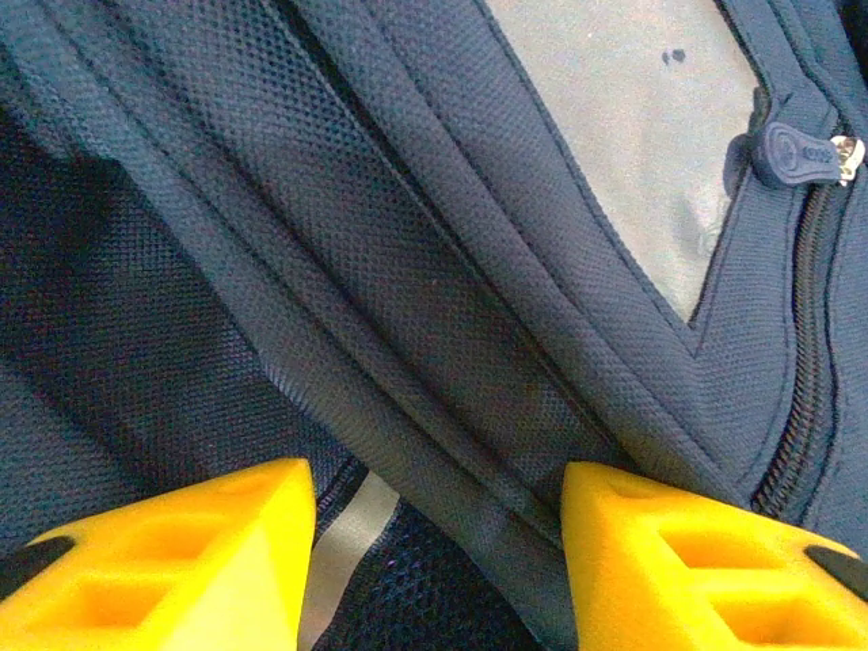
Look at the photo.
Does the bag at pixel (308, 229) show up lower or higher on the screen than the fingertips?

higher

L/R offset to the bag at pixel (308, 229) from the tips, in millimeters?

left 18 mm

